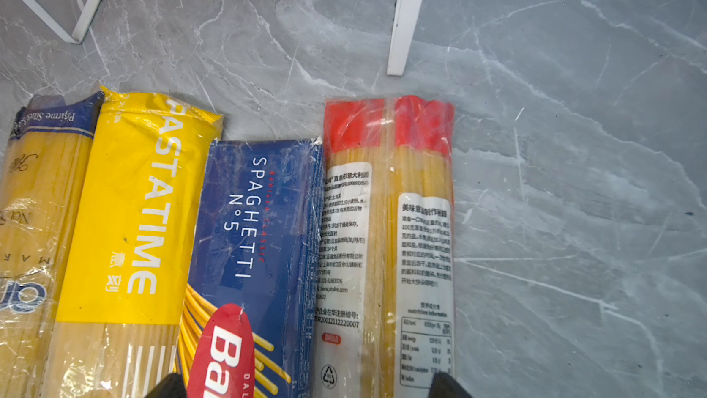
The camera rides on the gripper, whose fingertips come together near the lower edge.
[request] L/R offset to the bright yellow pack at pixel (114, 341) from the tips? Tell me briefly.
[reply] 4.2 in to the left, approximately.
[request] Estimate how far the Barilla pack at pixel (249, 304) sits to the left or right of the gripper tips. Tell me briefly.
[reply] 1.2 in to the left, approximately.
[request] Still short of the Barilla pack at pixel (249, 304) after the jaws advance 0.93 in straight ahead? (Y/N)
[reply] Y
[request] how far in front of the tool tip is the bright yellow pack at pixel (114, 341), along the approach
Tell me briefly.
[reply] Looks like 2.1 in.
